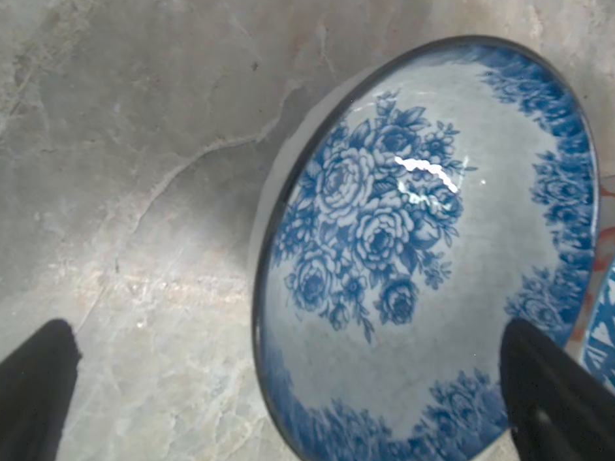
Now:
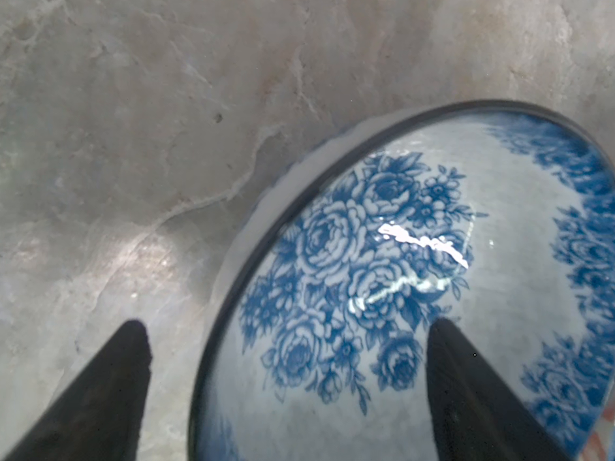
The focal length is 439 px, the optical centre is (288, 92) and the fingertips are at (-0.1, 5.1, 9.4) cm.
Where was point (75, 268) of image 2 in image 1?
[123, 190]
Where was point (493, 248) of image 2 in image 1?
[481, 199]
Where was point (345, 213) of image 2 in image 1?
[357, 160]
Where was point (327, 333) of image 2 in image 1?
[337, 269]
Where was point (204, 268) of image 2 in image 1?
[232, 203]
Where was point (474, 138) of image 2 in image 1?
[471, 89]
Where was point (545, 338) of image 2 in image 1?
[525, 272]
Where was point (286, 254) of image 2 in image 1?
[308, 189]
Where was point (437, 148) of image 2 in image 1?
[438, 103]
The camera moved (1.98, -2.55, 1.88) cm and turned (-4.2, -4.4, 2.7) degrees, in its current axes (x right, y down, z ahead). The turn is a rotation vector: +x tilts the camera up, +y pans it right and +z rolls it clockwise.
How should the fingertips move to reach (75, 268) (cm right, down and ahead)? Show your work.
In image 1: (123, 190)
Lens distortion: small
With the camera's turn undone = (123, 190) rotated by (4.2, 4.4, -2.7) degrees = (166, 161)
Parallax in y = 161 − 268 = -107 px
Pixels from centre = 161 − 92 = 69 px
Depth = (focal length × move down − pixels from centre × move ahead) ÷ parallax = (439 × (-2.55) − 69 × 1.88) ÷ (-107) = (-1119.45 − 129.72) ÷ (-107) = -1249.17 ÷ (-107) = 11.7 cm
Right of the camera ≈ -5.7 cm
Down from the camera ≈ 4.4 cm
Offset = (right, down, depth) − fingertips = (-5.7, 4.4, 11.7) − (-0.1, 5.1, 9.4) = (-5.6, -0.7, 2.3) cm
Between the fingers? no
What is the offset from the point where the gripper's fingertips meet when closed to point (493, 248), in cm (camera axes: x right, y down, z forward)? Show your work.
In image 1: (481, 199)
Lens distortion: small
With the camera's turn undone = (481, 199) rotated by (4.2, 4.4, -2.7) degrees = (524, 159)
Parallax in y = 159 − 248 = -89 px
Pixels from centre = 159 − 92 = 67 px
Depth = (focal length × move down − pixels from centre × move ahead) ÷ parallax = (439 × (-2.55) − 67 × 1.88) ÷ (-89) = (-1119.45 − 125.96) ÷ (-89) = -1245.41 ÷ (-89) = 14.0 cm
Right of the camera ≈ 6.6 cm
Down from the camera ≈ 4.7 cm
Offset = (right, down, depth) − fingertips = (6.6, 4.7, 14.0) − (-0.1, 5.1, 9.4) = (6.7, -0.4, 4.6) cm
Between the fingers? no
